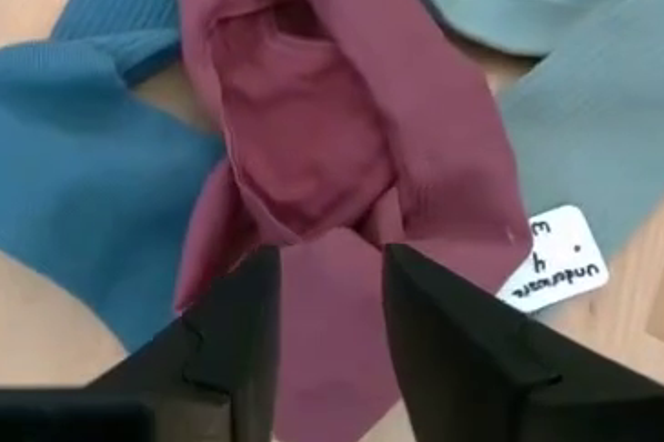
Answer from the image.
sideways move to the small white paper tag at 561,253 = right by 11.2cm
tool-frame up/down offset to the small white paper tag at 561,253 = down by 6.6cm
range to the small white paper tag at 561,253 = 24.9cm
